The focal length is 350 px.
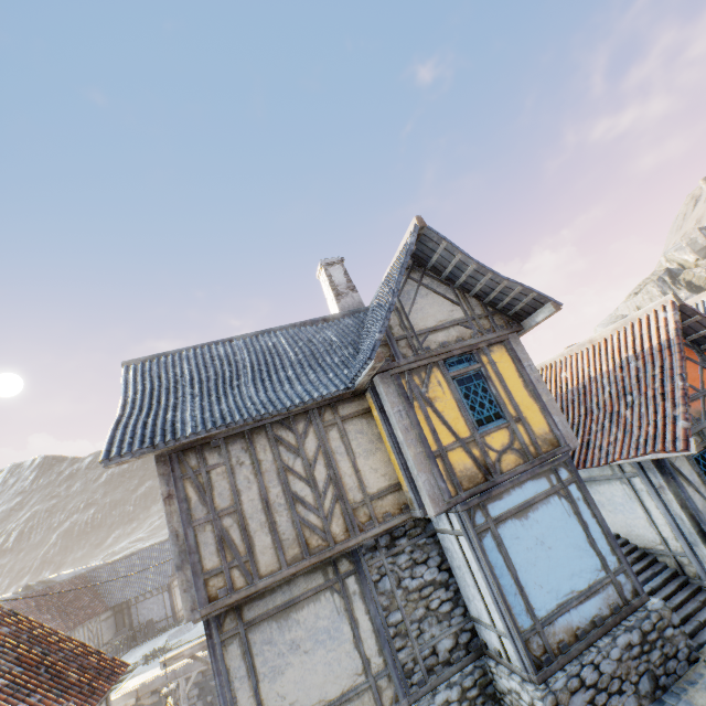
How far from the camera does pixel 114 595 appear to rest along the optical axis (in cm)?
2692

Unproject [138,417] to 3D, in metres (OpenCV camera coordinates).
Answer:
(-4.45, 1.34, 7.33)

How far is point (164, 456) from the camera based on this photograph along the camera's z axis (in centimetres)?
697

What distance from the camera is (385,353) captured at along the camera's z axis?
7.92 meters

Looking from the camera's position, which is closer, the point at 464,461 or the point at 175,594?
the point at 464,461

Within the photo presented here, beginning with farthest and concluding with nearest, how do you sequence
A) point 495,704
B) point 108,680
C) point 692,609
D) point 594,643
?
point 108,680 > point 692,609 > point 495,704 > point 594,643

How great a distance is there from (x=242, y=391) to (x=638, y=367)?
32.1ft

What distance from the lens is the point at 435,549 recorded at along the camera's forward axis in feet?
26.0

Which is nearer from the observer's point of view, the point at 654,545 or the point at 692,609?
the point at 692,609

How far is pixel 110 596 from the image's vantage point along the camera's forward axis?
26.9 metres

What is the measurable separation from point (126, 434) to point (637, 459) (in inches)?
429

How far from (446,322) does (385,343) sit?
5.74 feet

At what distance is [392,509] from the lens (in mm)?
7508

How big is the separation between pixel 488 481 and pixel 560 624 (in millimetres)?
2655

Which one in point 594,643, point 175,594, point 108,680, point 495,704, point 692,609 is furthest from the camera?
point 175,594

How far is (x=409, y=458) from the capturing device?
7207 mm

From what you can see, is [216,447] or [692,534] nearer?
[216,447]

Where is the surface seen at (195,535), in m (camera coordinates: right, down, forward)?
(-2.91, 3.38, 6.54)

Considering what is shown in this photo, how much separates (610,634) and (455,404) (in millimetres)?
4890

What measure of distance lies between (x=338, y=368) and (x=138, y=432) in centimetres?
439

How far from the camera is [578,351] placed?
11141 mm

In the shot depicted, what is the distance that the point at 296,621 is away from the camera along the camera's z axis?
22.4ft

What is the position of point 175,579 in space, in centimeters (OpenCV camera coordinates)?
(-1444, 1848, 2878)
